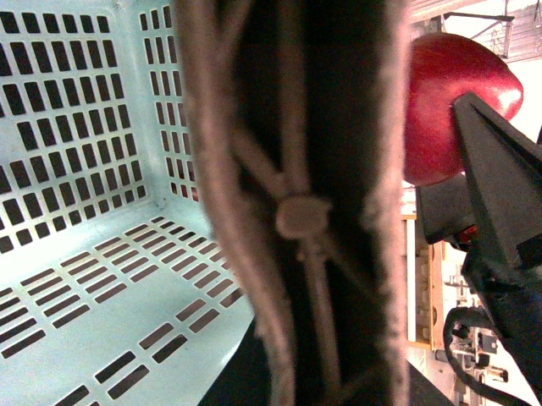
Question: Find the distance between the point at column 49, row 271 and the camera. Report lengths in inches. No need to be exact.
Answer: 11 in

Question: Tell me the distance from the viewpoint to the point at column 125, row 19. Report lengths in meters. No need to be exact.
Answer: 0.28 m

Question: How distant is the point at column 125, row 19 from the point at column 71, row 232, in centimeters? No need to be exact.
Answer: 19 cm

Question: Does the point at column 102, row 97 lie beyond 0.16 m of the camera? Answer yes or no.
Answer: Yes

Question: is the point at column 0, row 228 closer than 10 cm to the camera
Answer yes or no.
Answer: No

